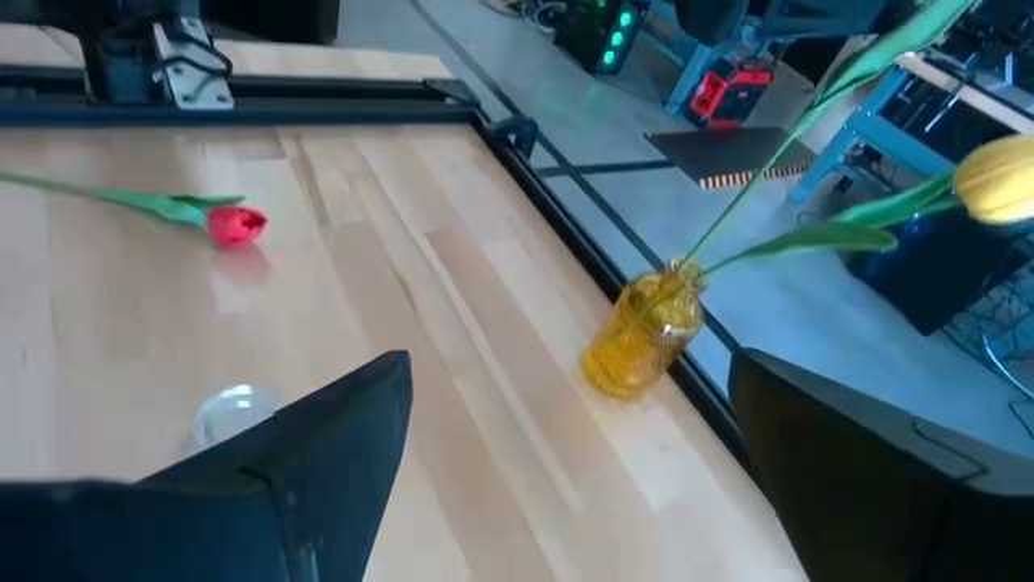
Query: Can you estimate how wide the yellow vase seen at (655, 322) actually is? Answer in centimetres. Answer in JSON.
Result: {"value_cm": 6.0}
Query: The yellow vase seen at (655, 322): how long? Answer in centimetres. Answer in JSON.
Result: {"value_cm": 13.0}
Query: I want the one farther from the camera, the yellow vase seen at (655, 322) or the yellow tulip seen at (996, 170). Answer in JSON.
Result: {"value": "yellow vase"}
